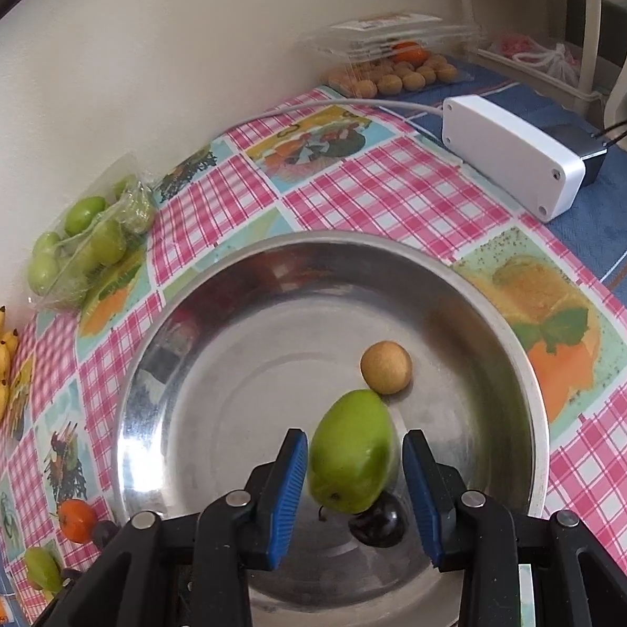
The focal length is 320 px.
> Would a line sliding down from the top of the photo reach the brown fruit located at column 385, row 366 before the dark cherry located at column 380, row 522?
yes
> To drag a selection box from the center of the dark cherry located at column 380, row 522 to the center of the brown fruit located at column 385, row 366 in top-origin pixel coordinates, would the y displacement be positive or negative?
negative
